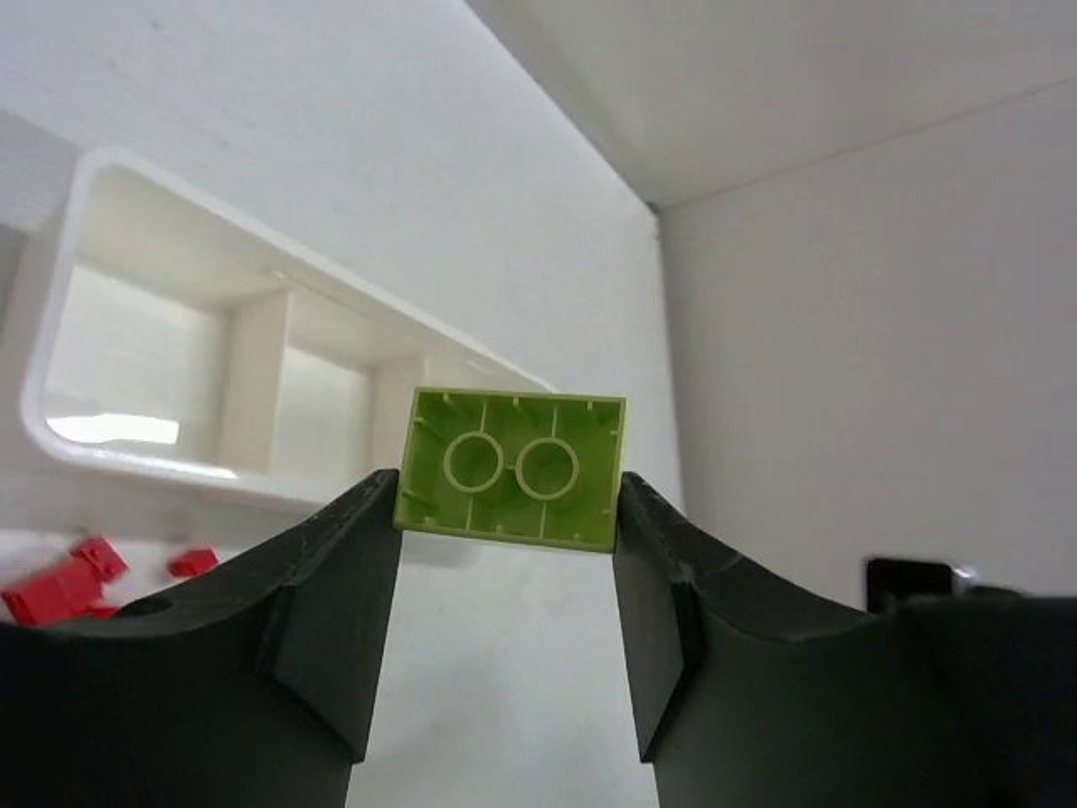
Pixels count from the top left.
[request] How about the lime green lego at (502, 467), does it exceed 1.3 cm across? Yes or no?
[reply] Yes.
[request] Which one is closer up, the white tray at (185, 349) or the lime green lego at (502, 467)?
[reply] The lime green lego.
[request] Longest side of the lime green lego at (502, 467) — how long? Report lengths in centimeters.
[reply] About 4.7 cm.
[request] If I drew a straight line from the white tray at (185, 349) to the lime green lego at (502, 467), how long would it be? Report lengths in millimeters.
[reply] About 194 mm.
